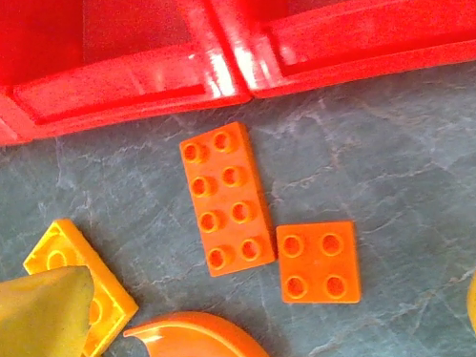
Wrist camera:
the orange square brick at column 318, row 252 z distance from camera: 15.1cm
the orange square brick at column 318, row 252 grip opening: 3.2cm
